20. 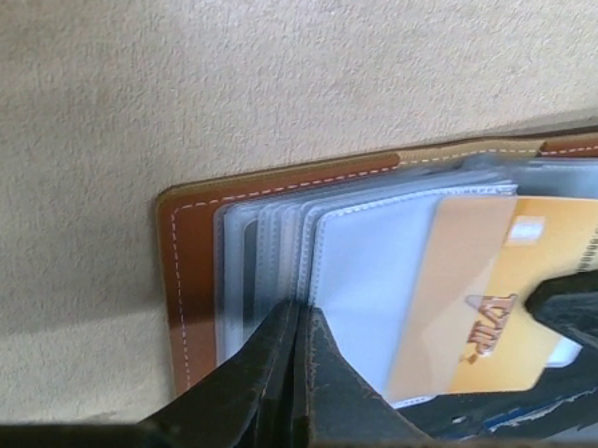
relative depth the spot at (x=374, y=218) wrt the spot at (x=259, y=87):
22 millimetres
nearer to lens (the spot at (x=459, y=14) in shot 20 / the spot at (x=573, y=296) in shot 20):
The spot at (x=459, y=14) in shot 20
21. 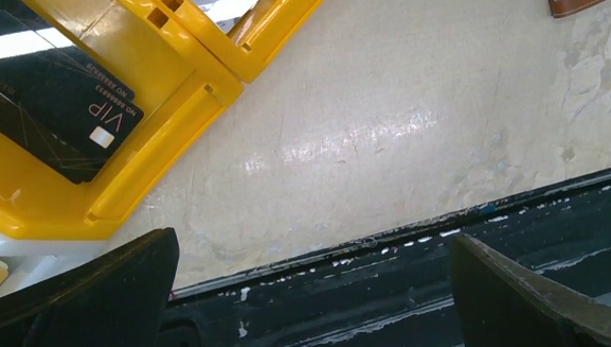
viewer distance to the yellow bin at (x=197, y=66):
220 millimetres
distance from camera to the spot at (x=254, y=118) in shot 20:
117 millimetres
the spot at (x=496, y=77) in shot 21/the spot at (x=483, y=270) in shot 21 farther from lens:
The spot at (x=496, y=77) in shot 21
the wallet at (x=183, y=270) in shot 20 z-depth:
133 millimetres
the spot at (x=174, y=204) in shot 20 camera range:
121 millimetres
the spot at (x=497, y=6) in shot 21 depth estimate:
316 millimetres
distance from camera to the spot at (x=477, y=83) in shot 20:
134 millimetres
